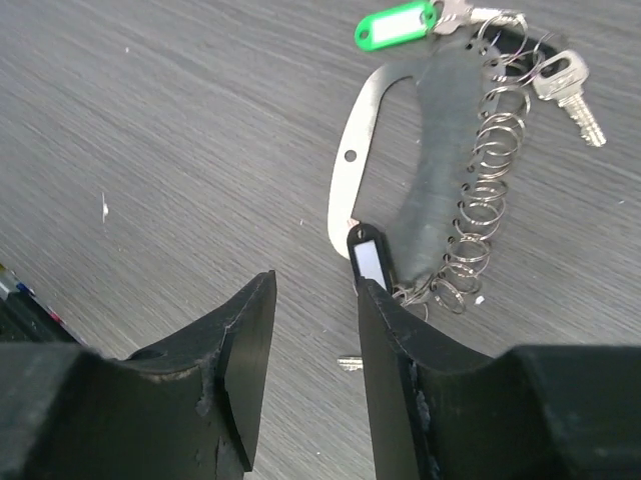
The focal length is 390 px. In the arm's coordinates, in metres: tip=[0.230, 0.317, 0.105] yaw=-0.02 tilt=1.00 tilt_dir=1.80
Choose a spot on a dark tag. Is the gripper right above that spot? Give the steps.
Dark tag: at (369, 258)
Spot straight below the gripper: (371, 282)
Error right in the image: about 0.000 m
Error up in the image: about 0.014 m
Image right, in the arm's axes = (cos(yaw), sin(yaw)) = (cos(-0.02), sin(-0.02)) = (1.000, -0.020)
Image up, in the arm's axes = (-sin(yaw), cos(yaw)) = (0.020, 1.000)
Move = error right * image right + error up * image up = 0.000 * (1.000, -0.020) + 0.014 * (0.020, 1.000) = (0.000, 0.014) m
Goal = tip + move = (0.230, 0.317) + (0.000, 0.014) = (0.230, 0.331) m
Length of the move = sqrt(0.000^2 + 0.014^2) = 0.014 m
Lined up (within 0.02 m)? 0.014 < 0.02, so yes
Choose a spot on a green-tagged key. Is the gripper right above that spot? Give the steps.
Green-tagged key: at (396, 22)
Spot straight below the gripper: (371, 282)
Error right in the image: about 0.018 m
Error up in the image: about 0.153 m
Image right, in the arm's axes = (cos(yaw), sin(yaw)) = (cos(-0.02), sin(-0.02)) = (1.000, -0.020)
Image up, in the arm's axes = (-sin(yaw), cos(yaw)) = (0.020, 1.000)
Move = error right * image right + error up * image up = 0.018 * (1.000, -0.020) + 0.153 * (0.020, 1.000) = (0.021, 0.153) m
Goal = tip + move = (0.230, 0.317) + (0.021, 0.153) = (0.251, 0.470) m
Length of the move = sqrt(0.021^2 + 0.153^2) = 0.154 m
Lined up (within 0.02 m)? 0.154 >= 0.02, so no
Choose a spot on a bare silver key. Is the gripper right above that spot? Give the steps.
Bare silver key: at (565, 80)
Spot straight below the gripper: (371, 282)
Error right in the image: about 0.104 m
Error up in the image: about 0.106 m
Image right, in the arm's axes = (cos(yaw), sin(yaw)) = (cos(-0.02), sin(-0.02)) = (1.000, -0.020)
Image up, in the arm's axes = (-sin(yaw), cos(yaw)) = (0.020, 1.000)
Move = error right * image right + error up * image up = 0.104 * (1.000, -0.020) + 0.106 * (0.020, 1.000) = (0.106, 0.104) m
Goal = tip + move = (0.230, 0.317) + (0.106, 0.104) = (0.336, 0.421) m
Length of the move = sqrt(0.106^2 + 0.104^2) = 0.148 m
Lined up (within 0.02 m)? 0.148 >= 0.02, so no
